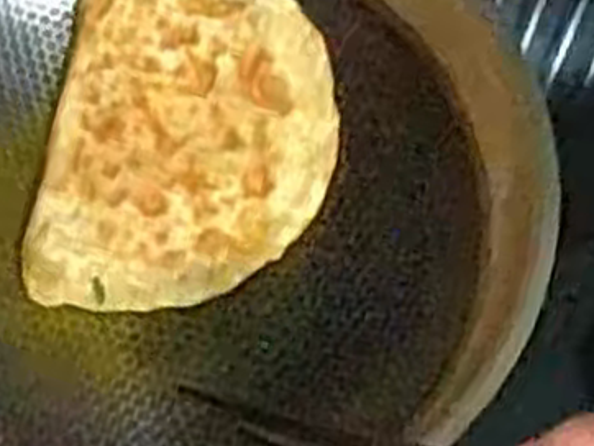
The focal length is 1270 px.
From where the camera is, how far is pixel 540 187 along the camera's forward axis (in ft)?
1.574

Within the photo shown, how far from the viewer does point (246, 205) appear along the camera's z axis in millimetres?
552

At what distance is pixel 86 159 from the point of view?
546mm

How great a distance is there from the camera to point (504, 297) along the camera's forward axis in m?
0.478

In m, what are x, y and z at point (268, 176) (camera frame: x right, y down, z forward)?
(-0.013, -0.021, 0.560)

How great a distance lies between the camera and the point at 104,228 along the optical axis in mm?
532

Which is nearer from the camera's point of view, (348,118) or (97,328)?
(97,328)

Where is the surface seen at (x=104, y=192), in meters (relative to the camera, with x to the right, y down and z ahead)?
(-0.082, -0.013, 0.540)

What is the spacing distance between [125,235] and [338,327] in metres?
0.097

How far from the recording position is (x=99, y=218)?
53.4 centimetres

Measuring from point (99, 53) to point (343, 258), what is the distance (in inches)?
5.77

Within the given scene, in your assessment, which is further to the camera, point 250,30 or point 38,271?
point 250,30

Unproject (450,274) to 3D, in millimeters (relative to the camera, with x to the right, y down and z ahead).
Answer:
(61, 20, 522)

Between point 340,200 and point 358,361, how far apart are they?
82mm

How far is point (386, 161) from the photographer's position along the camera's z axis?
56.0cm

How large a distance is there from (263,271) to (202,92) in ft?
0.299

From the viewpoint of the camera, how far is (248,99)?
576 millimetres

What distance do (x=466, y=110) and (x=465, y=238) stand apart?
54 mm

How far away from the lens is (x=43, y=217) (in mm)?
526

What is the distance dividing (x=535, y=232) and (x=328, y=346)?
0.094m

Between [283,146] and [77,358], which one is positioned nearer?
[77,358]
